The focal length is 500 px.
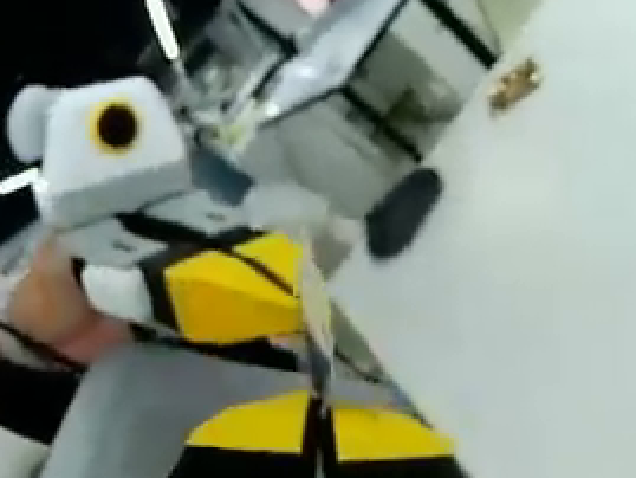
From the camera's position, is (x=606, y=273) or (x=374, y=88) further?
(x=374, y=88)

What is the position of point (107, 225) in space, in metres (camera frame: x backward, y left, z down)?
(-0.214, 0.095, -0.004)

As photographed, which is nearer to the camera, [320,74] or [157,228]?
[157,228]

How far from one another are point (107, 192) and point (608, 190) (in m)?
0.284

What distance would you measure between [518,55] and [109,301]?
1.578 ft

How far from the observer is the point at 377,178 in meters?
1.779

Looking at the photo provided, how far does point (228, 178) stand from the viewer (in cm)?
175.7

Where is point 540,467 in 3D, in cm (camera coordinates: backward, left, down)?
(-20.4, -10.3, 11.2)

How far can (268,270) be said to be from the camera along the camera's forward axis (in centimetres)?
15.9

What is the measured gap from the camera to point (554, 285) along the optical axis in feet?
0.889

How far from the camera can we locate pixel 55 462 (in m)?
0.204

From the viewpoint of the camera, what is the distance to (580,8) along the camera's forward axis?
0.426 m

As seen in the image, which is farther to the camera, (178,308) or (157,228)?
(157,228)

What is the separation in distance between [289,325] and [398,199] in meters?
0.337

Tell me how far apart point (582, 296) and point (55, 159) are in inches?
10.83

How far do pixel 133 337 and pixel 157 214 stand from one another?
0.322ft

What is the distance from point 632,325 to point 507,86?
31.8 cm

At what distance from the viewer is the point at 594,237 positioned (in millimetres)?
264

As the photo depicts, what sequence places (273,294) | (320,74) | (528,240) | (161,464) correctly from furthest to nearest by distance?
(320,74)
(528,240)
(161,464)
(273,294)

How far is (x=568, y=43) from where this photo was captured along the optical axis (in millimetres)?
410

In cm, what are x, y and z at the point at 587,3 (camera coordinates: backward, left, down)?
(-42.0, -28.1, -23.4)

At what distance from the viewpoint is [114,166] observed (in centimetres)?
21.6

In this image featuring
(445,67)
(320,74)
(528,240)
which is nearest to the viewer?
(528,240)
